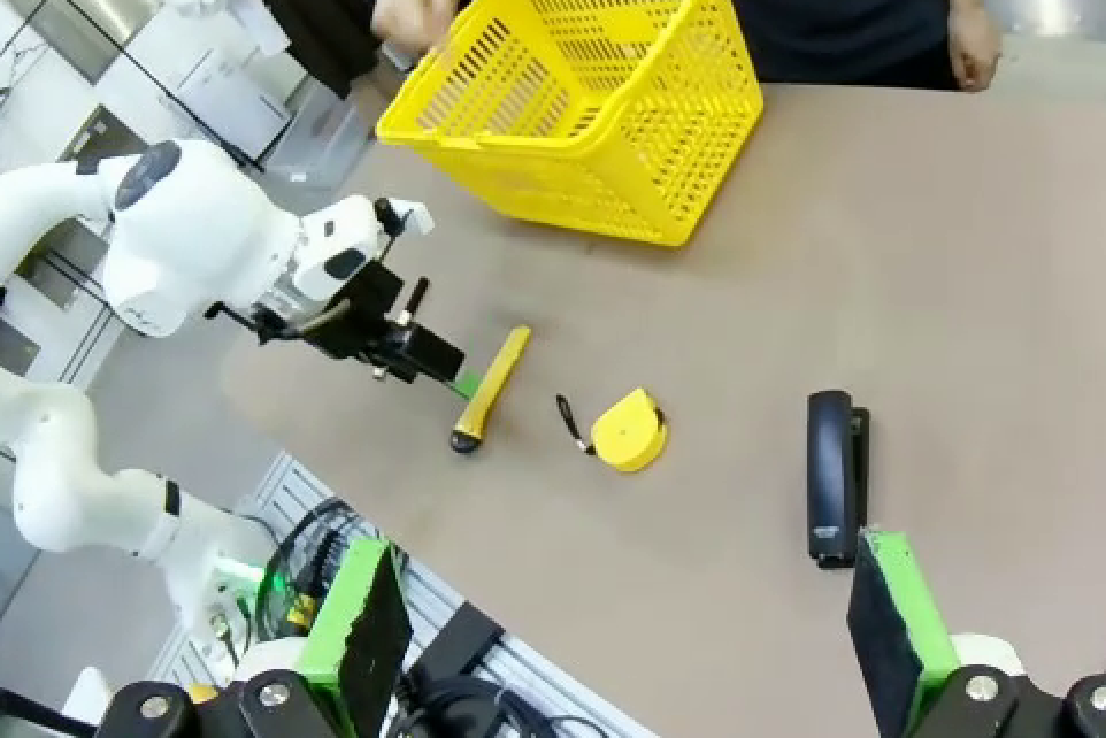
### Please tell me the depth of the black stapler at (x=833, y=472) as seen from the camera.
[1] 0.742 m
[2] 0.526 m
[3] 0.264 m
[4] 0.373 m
[2]

